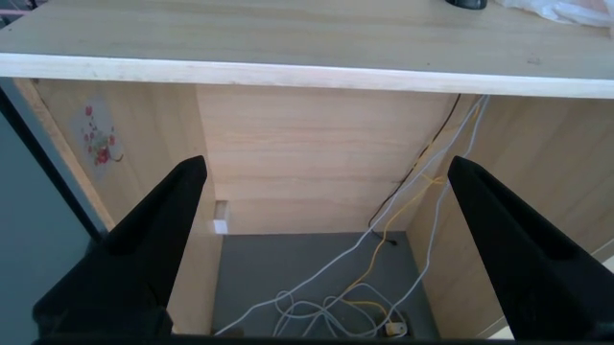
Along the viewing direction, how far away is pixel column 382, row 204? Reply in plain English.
From where the picture was taken, pixel column 382, row 204 is about 115 centimeters away.
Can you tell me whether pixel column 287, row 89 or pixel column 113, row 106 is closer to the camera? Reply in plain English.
Looking at pixel column 287, row 89 and pixel column 113, row 106, the camera sits closer to pixel column 113, row 106.
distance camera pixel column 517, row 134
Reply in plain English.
The picture puts pixel column 517, row 134 at a depth of 71 centimeters.
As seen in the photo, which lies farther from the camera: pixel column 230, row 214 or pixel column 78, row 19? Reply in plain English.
Measured from the camera, the farther of pixel column 230, row 214 and pixel column 78, row 19 is pixel column 230, row 214.
